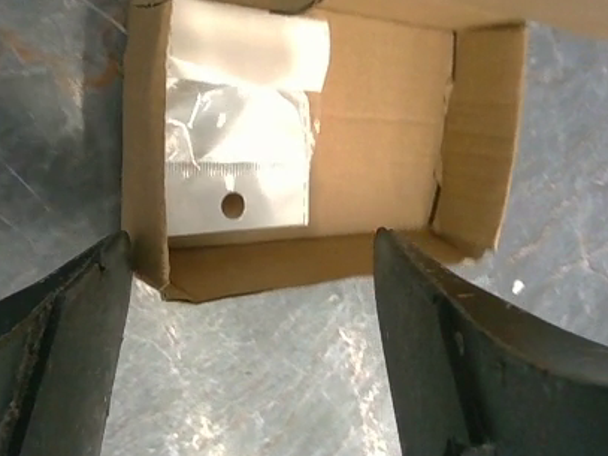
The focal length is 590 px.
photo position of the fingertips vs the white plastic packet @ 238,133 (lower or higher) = lower
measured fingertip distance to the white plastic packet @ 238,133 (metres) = 0.03
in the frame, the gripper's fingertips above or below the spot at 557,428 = above
